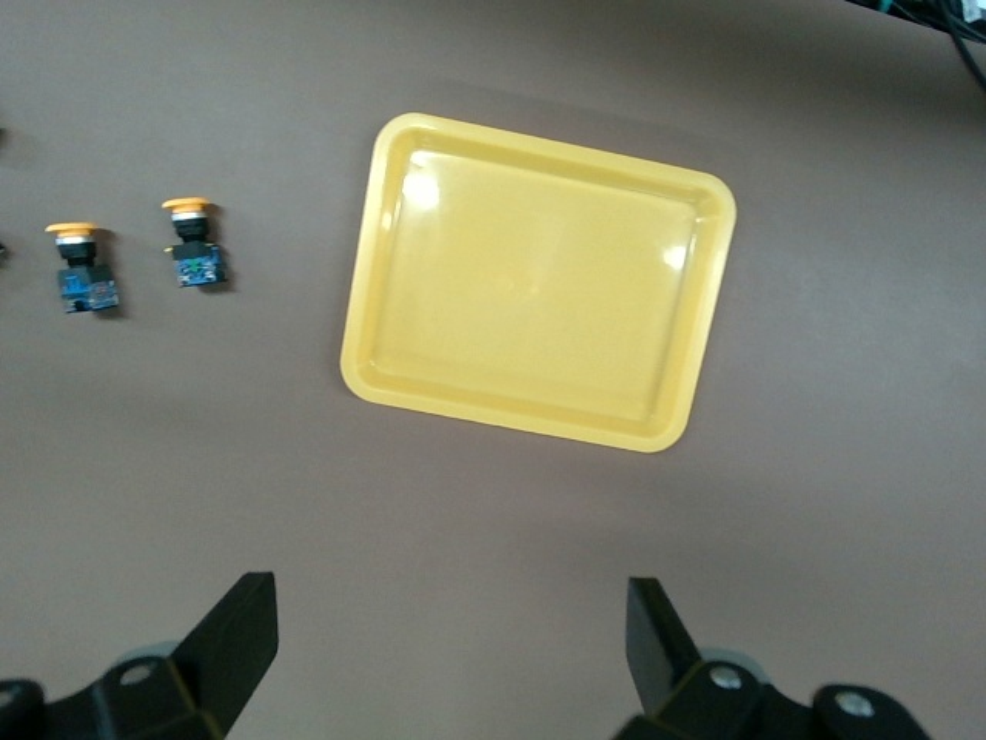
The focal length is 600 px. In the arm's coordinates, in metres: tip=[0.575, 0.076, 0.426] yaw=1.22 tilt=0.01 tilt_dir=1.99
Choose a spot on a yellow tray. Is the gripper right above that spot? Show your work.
Yellow tray: pixel (535, 281)
Going straight down, the gripper lands at: (478, 386)
Gap right in the picture ≈ 0.056 m
Gap up in the picture ≈ 0.101 m
Picture right, in the arm's axes = (cos(yaw), sin(yaw)) = (cos(1.22), sin(1.22)) = (0.344, 0.939)
Picture up, in the arm's axes = (-sin(yaw), cos(yaw)) = (-0.939, 0.344)
Move = gap right × picture right + gap up × picture up = 0.056 × (0.344, 0.939) + 0.101 × (-0.939, 0.344) = (-0.076, 0.087) m
Goal = tip + move = (0.575, 0.076) + (-0.076, 0.087) = (0.499, 0.163) m
Length of the move = √((-0.076)² + 0.087²) = 0.116 m
Lined up (within 0.02 m)? 0.116 ≥ 0.02, so no
